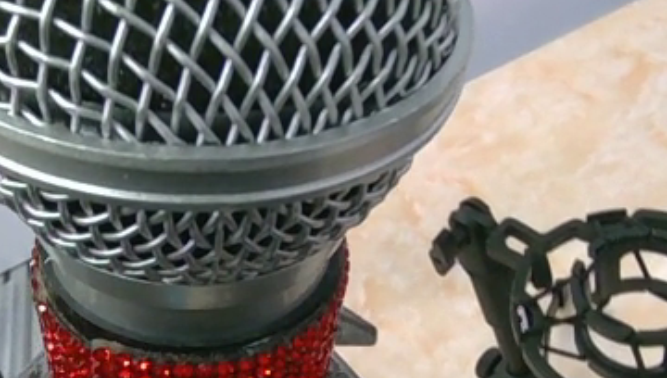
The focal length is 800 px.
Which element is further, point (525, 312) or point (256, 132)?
point (525, 312)

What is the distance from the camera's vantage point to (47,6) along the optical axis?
6.2cm

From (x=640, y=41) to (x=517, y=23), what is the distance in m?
0.129

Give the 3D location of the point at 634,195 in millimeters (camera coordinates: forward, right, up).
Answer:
(620, 216, -6)

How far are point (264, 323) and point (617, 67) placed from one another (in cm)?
70.2

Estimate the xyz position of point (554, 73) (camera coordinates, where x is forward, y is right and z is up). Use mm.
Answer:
(758, 193, 101)

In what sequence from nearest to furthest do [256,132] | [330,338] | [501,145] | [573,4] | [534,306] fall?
[256,132] → [330,338] → [534,306] → [501,145] → [573,4]

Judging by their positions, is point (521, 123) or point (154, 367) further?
point (521, 123)

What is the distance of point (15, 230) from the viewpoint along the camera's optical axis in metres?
0.811

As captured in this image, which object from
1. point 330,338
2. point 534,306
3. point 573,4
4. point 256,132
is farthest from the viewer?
point 573,4

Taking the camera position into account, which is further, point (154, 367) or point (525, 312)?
point (525, 312)

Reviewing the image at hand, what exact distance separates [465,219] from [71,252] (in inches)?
12.37

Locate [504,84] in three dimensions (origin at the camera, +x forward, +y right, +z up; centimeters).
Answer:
(77.2, 15.3, 9.4)

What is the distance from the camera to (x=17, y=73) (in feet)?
0.212

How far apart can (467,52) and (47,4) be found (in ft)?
0.129

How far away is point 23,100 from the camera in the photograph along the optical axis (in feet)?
0.214

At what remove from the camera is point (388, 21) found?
2.73 inches

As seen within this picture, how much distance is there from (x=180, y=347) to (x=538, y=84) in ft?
2.321

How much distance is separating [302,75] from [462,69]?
1.9 cm

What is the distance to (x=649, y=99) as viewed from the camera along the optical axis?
0.691 metres

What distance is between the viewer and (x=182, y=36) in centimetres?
6.3

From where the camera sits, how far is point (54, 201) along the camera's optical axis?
0.069 meters

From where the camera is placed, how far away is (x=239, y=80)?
6.5 cm
